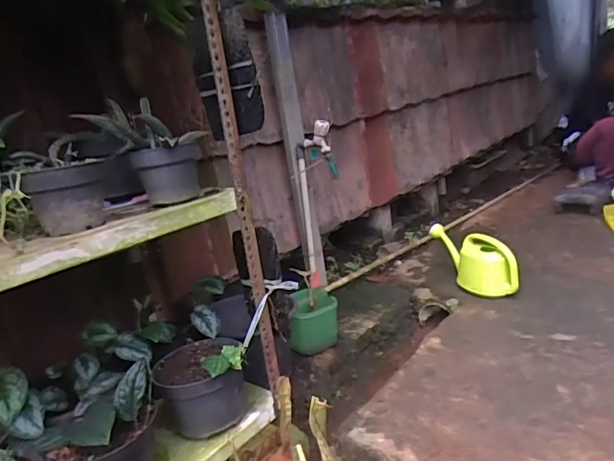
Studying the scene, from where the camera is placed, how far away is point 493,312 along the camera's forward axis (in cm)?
150.4

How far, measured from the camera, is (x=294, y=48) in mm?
1408

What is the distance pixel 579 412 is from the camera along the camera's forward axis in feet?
3.482

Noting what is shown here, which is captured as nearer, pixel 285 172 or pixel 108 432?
pixel 108 432

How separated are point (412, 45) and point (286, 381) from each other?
5.842ft

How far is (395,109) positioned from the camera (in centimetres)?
223.5

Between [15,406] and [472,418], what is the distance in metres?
0.918

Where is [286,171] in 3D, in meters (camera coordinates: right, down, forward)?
(-0.067, -0.194, 1.519)

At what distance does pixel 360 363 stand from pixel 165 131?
1.092 m

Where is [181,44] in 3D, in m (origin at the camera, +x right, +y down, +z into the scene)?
(-0.243, -0.361, 0.896)

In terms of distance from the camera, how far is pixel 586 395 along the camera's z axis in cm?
110.9

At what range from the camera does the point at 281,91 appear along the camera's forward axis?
1426mm

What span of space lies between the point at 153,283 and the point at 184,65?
543 millimetres

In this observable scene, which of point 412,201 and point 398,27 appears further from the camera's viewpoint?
point 412,201

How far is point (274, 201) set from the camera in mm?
1561

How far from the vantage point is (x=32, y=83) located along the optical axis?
862mm

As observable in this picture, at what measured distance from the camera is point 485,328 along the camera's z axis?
143.1 cm

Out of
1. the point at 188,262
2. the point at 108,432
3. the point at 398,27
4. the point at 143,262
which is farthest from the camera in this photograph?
the point at 398,27

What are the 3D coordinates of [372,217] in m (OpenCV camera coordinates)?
(0.317, -0.062, 2.241)

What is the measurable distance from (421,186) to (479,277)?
3.166ft

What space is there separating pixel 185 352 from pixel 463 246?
114.9 cm

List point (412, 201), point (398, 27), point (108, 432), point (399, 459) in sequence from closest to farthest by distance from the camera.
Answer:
point (108, 432) < point (399, 459) < point (398, 27) < point (412, 201)
